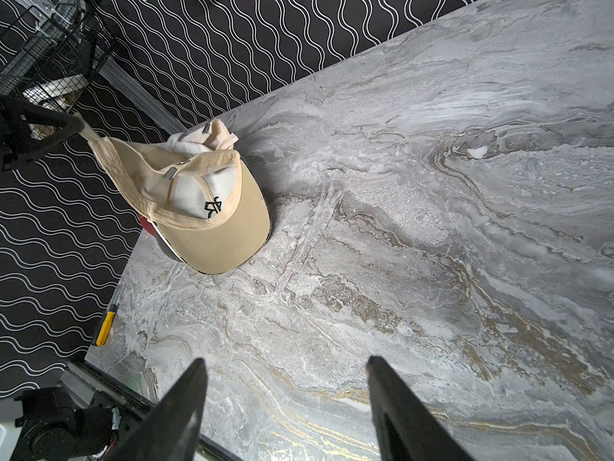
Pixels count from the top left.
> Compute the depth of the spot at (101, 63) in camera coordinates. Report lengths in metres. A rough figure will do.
0.63
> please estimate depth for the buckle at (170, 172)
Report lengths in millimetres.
479
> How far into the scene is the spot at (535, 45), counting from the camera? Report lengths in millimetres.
380
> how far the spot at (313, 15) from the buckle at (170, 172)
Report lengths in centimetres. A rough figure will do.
43
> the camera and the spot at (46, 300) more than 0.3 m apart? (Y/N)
Y
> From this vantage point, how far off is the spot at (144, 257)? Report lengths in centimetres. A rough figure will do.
66
